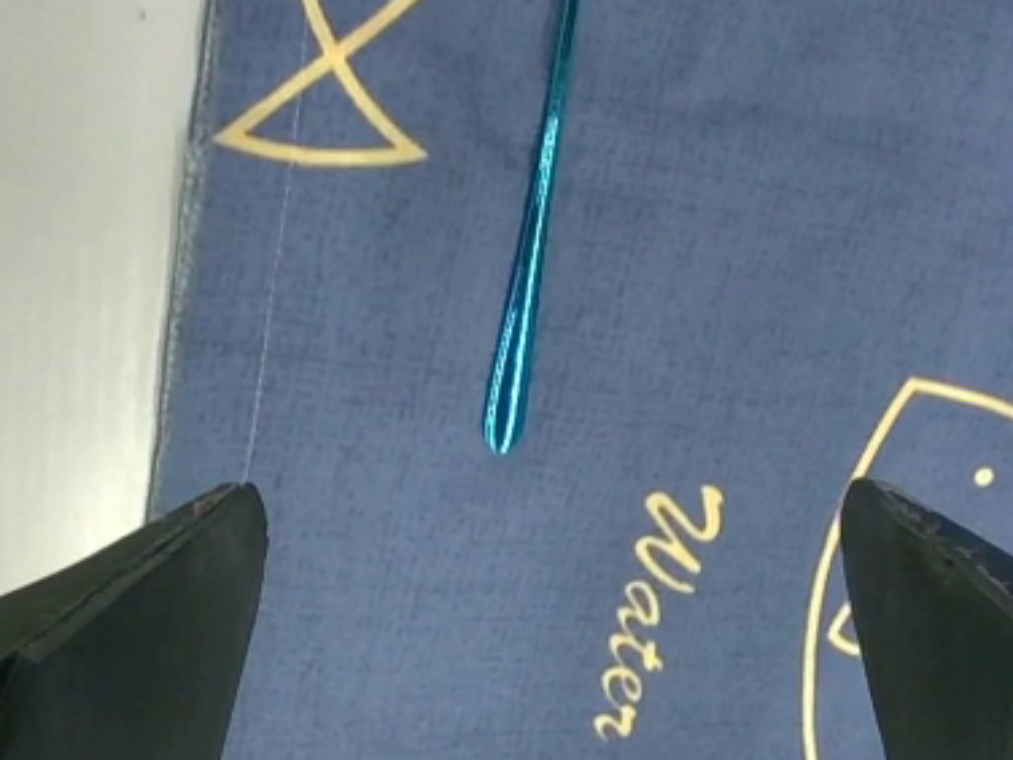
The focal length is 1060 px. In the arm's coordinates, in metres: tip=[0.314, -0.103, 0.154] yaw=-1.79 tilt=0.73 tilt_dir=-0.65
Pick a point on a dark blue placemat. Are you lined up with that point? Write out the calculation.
Dark blue placemat: at (968, 22)
Where the gripper would land if lowered straight down: (373, 346)
Gap right in the image ≈ 0.177 m
Gap up in the image ≈ 0.085 m
Image right, in the arm's axes = (cos(yaw), sin(yaw)) = (cos(-1.79), sin(-1.79)) = (-0.217, -0.976)
Image up, in the arm's axes = (-sin(yaw), cos(yaw)) = (0.976, -0.217)
Move = gap right · image right + gap up · image up = 0.177 · (-0.217, -0.976) + 0.085 · (0.976, -0.217) = (0.045, -0.191) m
Target = tip + move = (0.314, -0.103) + (0.045, -0.191) = (0.359, -0.294) m
Length of the move = √(0.045² + (-0.191)²) = 0.196 m
Lined up (within 0.02 m)? 0.196 ≥ 0.02, so no
